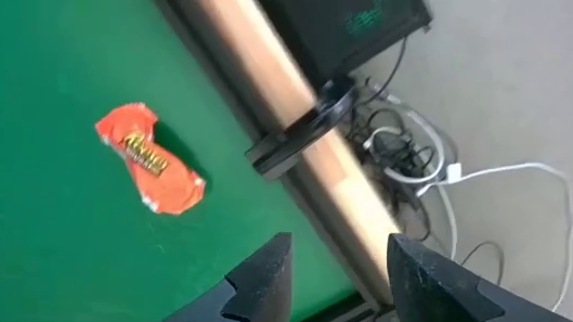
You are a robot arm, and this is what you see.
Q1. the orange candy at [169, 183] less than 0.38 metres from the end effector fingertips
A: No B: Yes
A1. B

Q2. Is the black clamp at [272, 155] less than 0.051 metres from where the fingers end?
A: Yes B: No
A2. B

